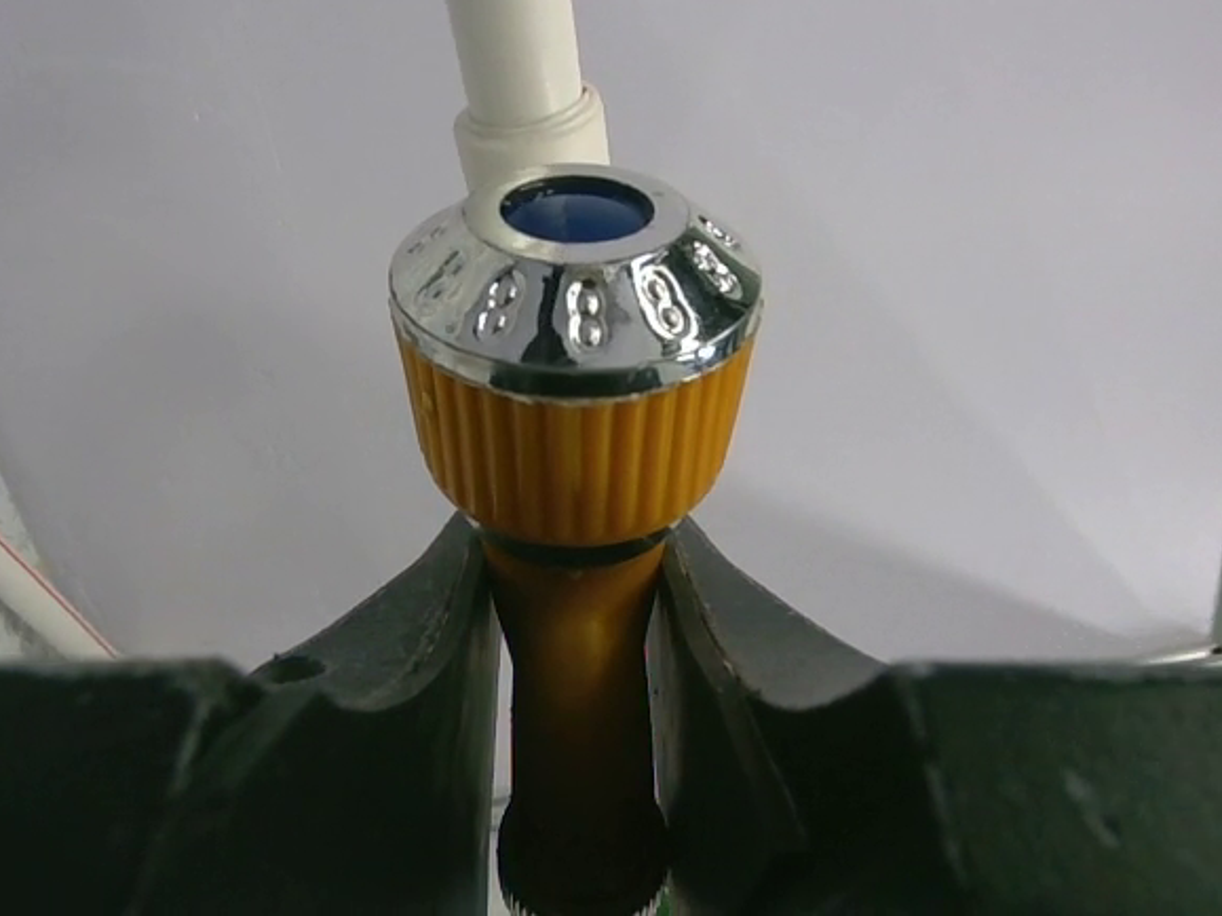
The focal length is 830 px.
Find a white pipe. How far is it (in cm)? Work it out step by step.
Pixel: (530, 112)
Endpoints: (457, 44), (573, 22)
Span in pixels = √((573 - 457)² + (44 - 22)²) = 118 px
Real span ≈ 2.3 cm
Depth = focal length × real span / span in pixels = 830 × 2.3 / 118 = 16.2 cm
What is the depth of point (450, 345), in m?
0.089
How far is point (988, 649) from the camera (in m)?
0.730
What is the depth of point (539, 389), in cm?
8.7
